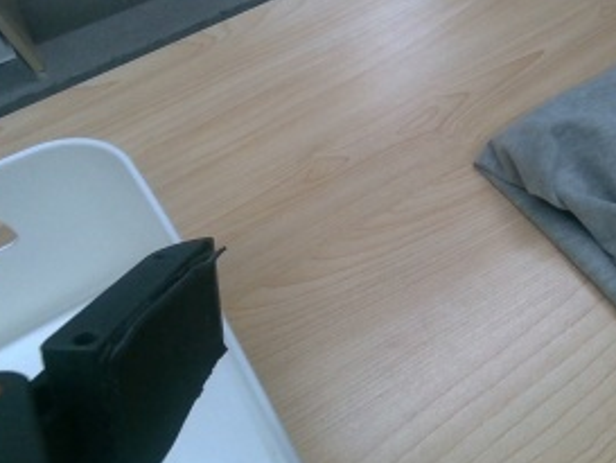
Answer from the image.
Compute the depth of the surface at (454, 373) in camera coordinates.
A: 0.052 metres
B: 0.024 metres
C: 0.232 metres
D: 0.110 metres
C
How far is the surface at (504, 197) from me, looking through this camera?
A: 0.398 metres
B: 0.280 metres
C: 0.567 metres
B
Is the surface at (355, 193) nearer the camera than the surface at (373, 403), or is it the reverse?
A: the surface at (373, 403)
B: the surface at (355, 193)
A
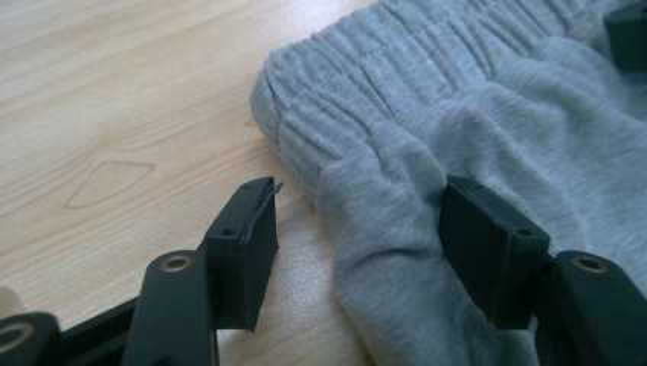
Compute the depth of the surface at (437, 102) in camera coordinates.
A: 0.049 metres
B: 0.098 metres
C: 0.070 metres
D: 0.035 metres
B
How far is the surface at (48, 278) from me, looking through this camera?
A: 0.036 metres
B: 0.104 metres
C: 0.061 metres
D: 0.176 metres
B
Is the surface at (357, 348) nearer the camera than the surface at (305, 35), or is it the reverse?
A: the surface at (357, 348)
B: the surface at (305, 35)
A
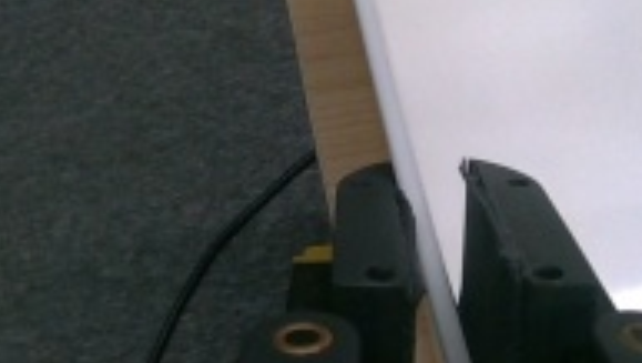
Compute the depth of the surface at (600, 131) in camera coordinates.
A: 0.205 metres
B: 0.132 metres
A
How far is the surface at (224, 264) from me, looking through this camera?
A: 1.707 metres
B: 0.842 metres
B
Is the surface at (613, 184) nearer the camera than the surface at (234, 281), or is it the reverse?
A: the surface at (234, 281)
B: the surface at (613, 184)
B
